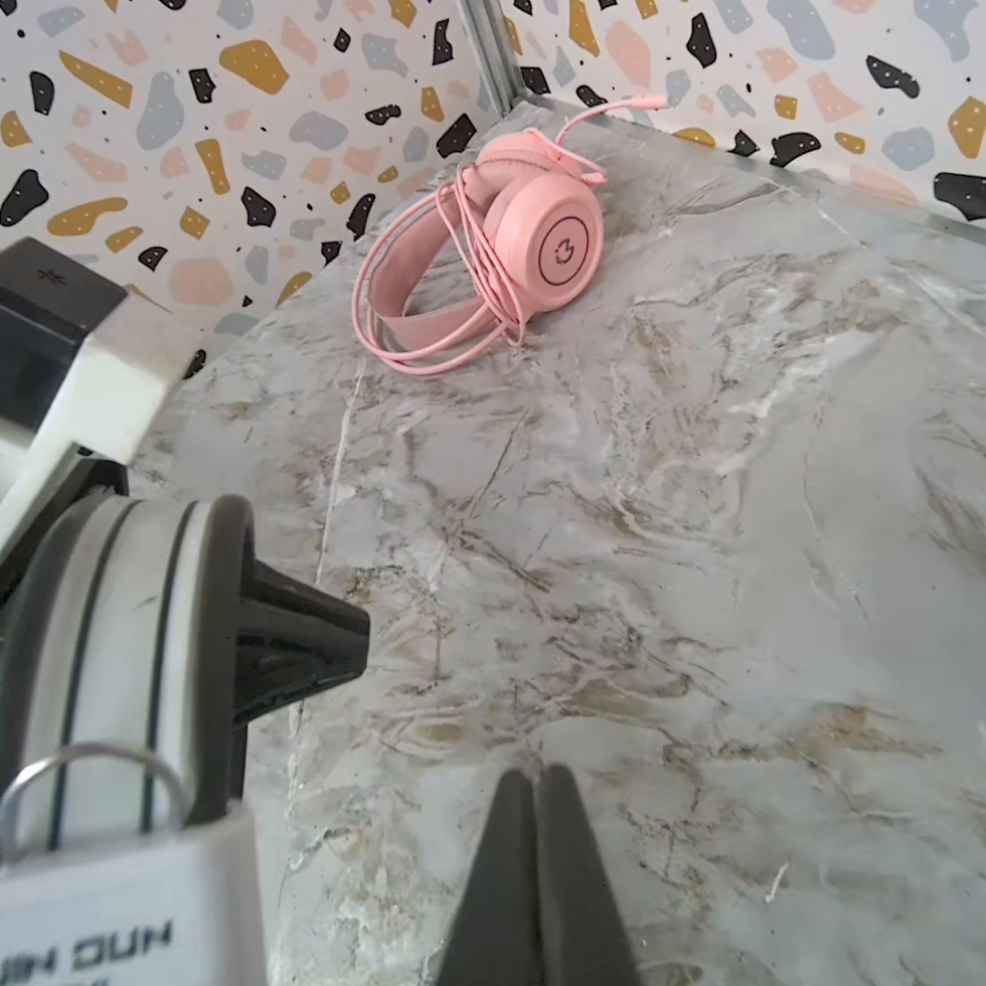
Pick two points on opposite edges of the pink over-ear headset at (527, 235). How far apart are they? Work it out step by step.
True size ≈ 14.6 cm
Edge pixels: (465, 163), (577, 294)
Size in pixels = √((577 − 465)² + (294 − 163)²) = 172 px
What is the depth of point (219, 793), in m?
0.118
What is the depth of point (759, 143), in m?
0.616
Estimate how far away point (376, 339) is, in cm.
57.8
